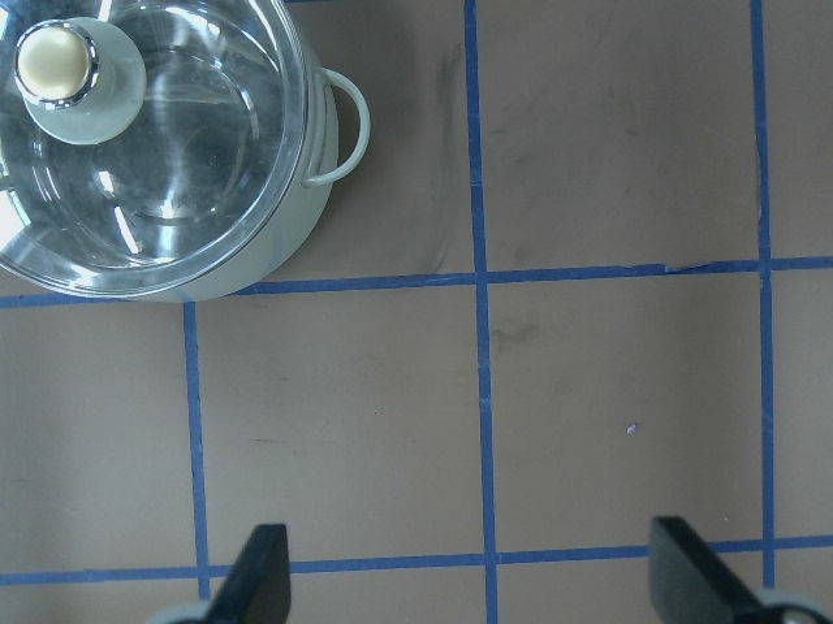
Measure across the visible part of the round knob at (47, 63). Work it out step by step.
Actual span ≈ 3.7 cm
Edges: (17, 63), (93, 63)
Apparent span = 93 - 17 = 76 px
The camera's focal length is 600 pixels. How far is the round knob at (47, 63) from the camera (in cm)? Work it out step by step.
Depth = focal length × actual span / apparent span = 600 × 3.7 / 76 = 29.2 cm
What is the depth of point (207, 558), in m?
0.508
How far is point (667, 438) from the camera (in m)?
0.503
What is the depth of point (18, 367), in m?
0.500
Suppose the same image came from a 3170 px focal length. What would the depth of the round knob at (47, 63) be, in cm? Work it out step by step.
Depth = focal length × actual span / apparent span = 3170 × 3.7 / 76 = 154.3 cm
